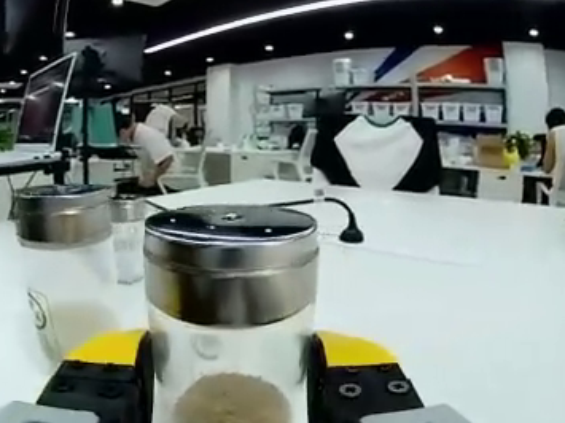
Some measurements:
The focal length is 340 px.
Checking: how far is the surface at (471, 323) from my camera right now? Approx. 25.0 cm
how far is the surface at (513, 215) from the surface at (276, 317) in real life Approx. 81.1 cm
I need to know: is the surface at (513, 215) over 100 cm from the camera? (yes/no) No
Camera distance of the surface at (357, 232)? Approx. 47.7 cm
Does the surface at (405, 312) sit beyond the 40 cm mark from the camera? (yes/no) No
I want the depth gap: how far behind the surface at (276, 317) is the surface at (293, 129)? Approx. 571.4 cm
Is the separation between the surface at (341, 317) and the camera under 59 cm? (yes/no) Yes
Estimate, in the real 3D scene, the distance from the surface at (293, 129) to the surface at (341, 317). Approx. 572.8 cm
